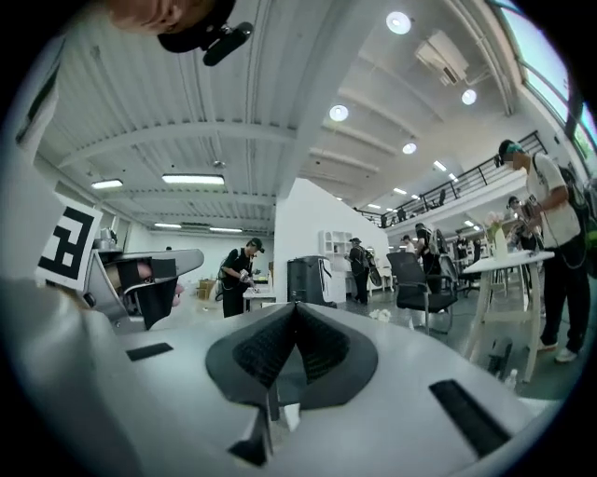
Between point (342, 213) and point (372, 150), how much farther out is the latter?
1.08 m
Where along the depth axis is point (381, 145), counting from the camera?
5.05 m
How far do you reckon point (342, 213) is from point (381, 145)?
4.02 m
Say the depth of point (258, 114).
1.36 m
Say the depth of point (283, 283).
2.61 m
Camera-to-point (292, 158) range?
1.87 m
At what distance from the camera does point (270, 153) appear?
2.04 m
